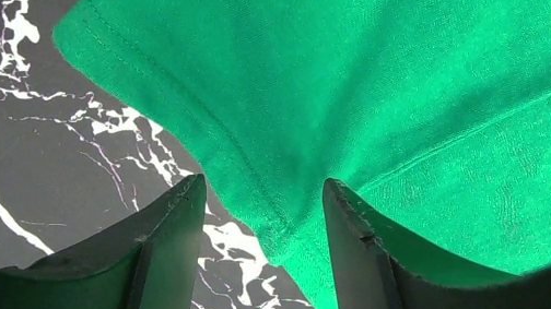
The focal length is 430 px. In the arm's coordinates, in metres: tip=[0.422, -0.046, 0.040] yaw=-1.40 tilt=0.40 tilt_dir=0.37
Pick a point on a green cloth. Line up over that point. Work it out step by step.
Green cloth: pixel (397, 33)
Where the gripper would land: (269, 158)
Offset right in the image ≈ 0.043 m
Offset up in the image ≈ 0.050 m
Image right, in the arm's axes = (cos(yaw), sin(yaw)) = (cos(-1.40), sin(-1.40)) = (0.170, -0.985)
Image up, in the arm's axes = (-sin(yaw), cos(yaw)) = (0.985, 0.170)
Move = offset right * image right + offset up * image up = 0.043 * (0.170, -0.985) + 0.050 * (0.985, 0.170) = (0.057, -0.034) m
Goal = tip + move = (0.422, -0.046) + (0.057, -0.034) = (0.479, -0.080) m
Length of the move = sqrt(0.057^2 + (-0.034)^2) = 0.066 m
Already lined up (within 0.02 m)? 0.066 >= 0.02, so no
